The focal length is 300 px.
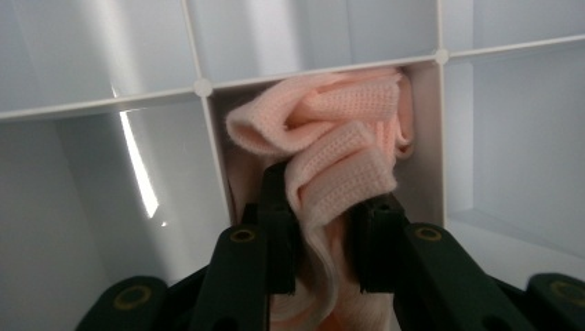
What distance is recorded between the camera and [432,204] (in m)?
0.082

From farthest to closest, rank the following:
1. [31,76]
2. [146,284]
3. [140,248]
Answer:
1. [140,248]
2. [31,76]
3. [146,284]

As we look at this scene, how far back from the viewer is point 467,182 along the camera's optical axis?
0.479 feet

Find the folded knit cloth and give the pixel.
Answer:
(345, 145)

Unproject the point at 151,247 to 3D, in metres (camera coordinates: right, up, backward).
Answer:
(-0.058, -0.034, -0.122)

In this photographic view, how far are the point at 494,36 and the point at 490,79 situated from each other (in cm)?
2.2

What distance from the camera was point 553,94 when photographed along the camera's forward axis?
0.345ft

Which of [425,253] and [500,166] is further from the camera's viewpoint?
[500,166]

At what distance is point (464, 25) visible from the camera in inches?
5.10

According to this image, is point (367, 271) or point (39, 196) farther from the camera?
point (39, 196)

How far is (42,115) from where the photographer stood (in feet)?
0.204

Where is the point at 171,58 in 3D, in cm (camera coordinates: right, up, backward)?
(-4.4, 3.9, -10.8)

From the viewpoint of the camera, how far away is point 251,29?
11.2 centimetres

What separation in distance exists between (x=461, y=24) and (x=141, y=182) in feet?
0.489

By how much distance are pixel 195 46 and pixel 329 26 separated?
0.170 ft

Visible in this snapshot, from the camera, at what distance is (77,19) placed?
0.100 metres

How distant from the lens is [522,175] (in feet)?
0.400

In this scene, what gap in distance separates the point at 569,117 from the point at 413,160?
70 mm
